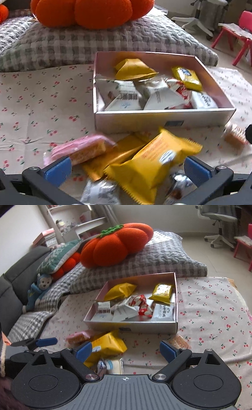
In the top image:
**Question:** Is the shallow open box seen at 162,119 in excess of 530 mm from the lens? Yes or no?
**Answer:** no

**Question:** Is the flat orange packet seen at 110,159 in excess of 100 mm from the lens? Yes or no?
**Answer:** yes

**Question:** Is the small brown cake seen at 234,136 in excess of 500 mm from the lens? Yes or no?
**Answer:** no

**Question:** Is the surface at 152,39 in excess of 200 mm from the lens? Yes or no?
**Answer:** yes

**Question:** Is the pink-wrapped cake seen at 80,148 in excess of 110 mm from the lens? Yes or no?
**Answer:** yes

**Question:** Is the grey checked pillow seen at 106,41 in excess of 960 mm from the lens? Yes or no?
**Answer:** no

